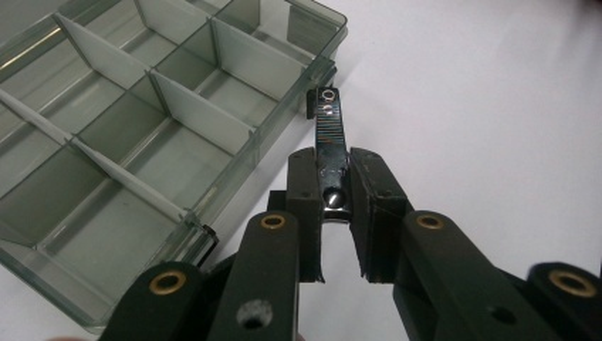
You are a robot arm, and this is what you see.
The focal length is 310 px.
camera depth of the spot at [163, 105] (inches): 6.9
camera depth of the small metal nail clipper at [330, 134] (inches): 4.8
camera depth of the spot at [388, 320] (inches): 6.1
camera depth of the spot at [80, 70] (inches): 7.7
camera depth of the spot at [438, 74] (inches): 9.1
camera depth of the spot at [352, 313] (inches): 6.1
